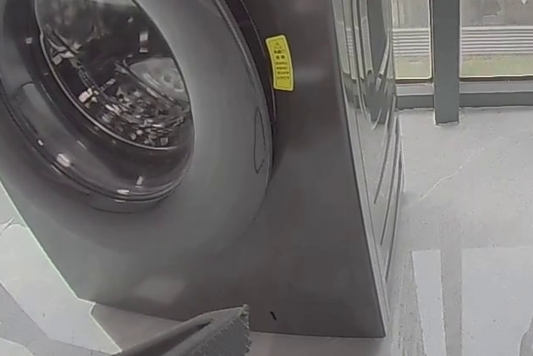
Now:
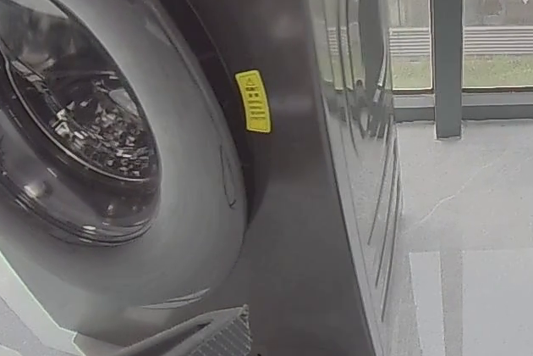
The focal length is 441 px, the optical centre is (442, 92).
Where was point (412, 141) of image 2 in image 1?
[412, 127]
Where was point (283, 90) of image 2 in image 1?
[302, 60]
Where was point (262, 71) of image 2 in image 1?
[288, 37]
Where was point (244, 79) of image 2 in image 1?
[272, 43]
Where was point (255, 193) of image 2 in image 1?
[275, 156]
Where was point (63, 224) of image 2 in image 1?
[94, 187]
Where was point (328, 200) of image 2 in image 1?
[341, 154]
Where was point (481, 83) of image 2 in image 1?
[479, 74]
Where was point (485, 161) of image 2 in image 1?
[481, 143]
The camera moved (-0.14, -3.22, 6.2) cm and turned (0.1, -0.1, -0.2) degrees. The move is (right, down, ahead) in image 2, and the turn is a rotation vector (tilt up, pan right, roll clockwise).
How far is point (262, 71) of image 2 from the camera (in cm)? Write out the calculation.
In image 1: (288, 37)
Lens distortion: too large to triangulate
Estimated depth ≈ 31.4 cm
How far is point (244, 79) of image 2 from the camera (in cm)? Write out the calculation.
In image 1: (272, 43)
Lens distortion: too large to triangulate
Estimated depth ≈ 31.6 cm
